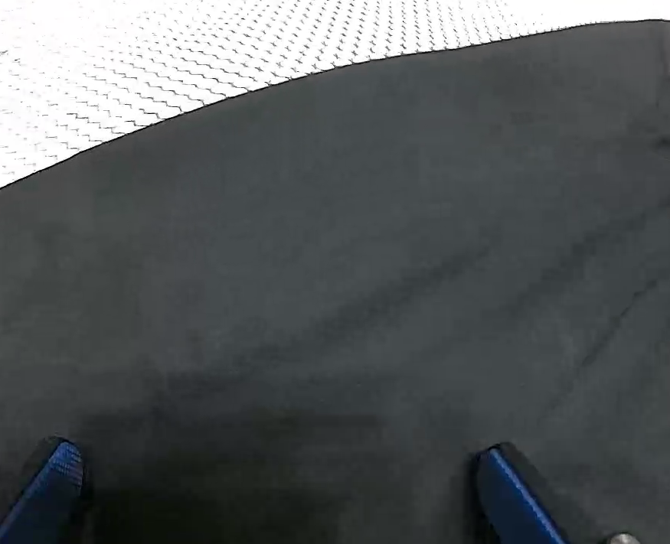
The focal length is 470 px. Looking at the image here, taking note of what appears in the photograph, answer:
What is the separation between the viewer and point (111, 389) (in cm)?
11.5

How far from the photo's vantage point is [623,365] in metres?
0.14

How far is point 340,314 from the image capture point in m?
0.13

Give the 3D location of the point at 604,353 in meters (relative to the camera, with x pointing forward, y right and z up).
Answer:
(0.137, 0.090, -0.024)

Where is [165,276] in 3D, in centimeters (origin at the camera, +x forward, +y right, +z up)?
(13.4, -5.0, -0.1)

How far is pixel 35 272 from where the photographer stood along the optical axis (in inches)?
5.10

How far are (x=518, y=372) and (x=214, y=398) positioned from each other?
0.09m

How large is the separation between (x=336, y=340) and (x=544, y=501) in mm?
70

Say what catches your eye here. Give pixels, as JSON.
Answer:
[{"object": "white textured mattress", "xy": [107, 65]}]

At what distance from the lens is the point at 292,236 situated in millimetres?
145

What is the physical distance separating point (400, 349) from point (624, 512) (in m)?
0.09

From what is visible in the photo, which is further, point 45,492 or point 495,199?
point 495,199

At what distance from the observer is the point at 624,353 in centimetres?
13.8

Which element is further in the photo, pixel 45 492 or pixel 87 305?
pixel 87 305

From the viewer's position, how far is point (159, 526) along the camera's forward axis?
99 millimetres

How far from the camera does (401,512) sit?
0.11 metres

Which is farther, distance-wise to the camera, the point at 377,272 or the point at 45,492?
the point at 377,272

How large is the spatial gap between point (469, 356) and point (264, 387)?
2.32 inches
